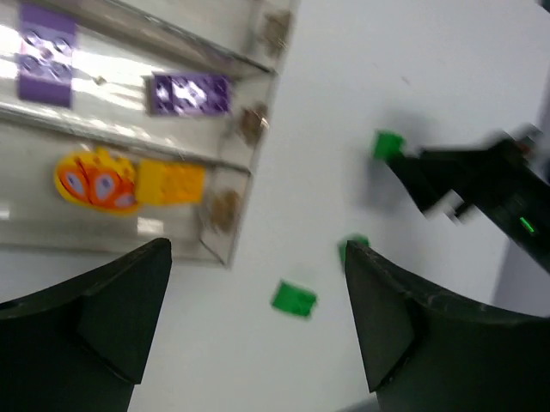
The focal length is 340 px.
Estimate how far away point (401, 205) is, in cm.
47.5
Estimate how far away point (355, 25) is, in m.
0.37
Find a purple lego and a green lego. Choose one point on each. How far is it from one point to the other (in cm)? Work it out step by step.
Purple lego: at (180, 94), depth: about 26.7 cm
Green lego: at (293, 299), depth: about 38.4 cm
Gap in the image plane: about 21.8 cm
Depth gap = 38.4 - 26.7 = 11.7 cm
Straight-line distance = sqrt(gap in the image plane^2 + depth gap^2) = sqrt(21.8^2 + 11.7^2) = 24.7 cm
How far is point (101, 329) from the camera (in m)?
0.09
